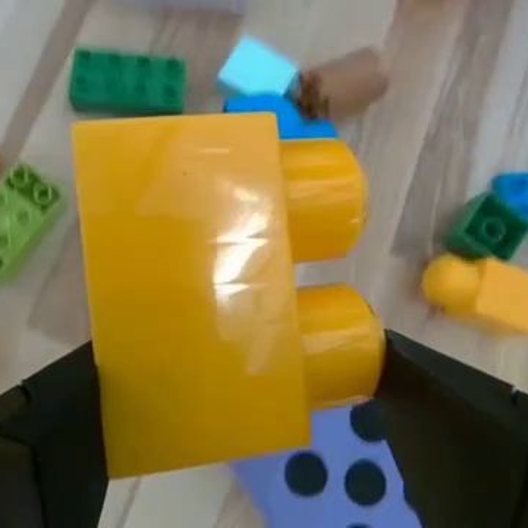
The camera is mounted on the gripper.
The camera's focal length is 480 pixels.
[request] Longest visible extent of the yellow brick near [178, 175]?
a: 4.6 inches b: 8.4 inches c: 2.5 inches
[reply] c: 2.5 inches
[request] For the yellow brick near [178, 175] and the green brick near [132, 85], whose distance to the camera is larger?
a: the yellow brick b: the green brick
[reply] b: the green brick
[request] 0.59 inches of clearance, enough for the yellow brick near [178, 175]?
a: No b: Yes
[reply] a: No
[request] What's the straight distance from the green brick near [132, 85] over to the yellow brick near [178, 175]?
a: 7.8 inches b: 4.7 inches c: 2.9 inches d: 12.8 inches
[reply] a: 7.8 inches
